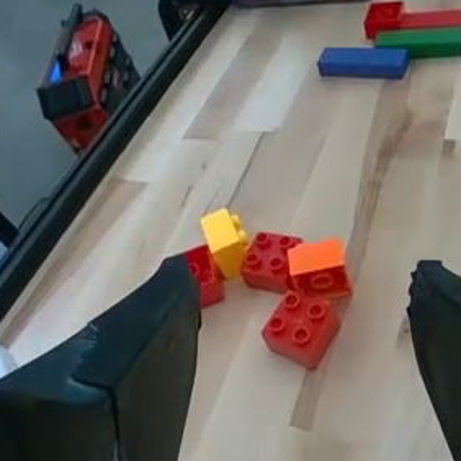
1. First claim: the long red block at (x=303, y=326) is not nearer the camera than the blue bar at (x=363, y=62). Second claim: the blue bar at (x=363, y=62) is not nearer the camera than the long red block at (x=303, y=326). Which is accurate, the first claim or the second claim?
the second claim
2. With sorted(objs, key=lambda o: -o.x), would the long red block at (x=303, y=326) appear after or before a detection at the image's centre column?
before
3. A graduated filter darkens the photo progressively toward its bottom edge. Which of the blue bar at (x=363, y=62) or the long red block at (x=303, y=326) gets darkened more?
the long red block
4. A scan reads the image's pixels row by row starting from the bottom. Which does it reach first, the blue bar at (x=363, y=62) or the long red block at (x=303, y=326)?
the long red block
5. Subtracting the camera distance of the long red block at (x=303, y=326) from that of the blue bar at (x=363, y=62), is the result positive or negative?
positive
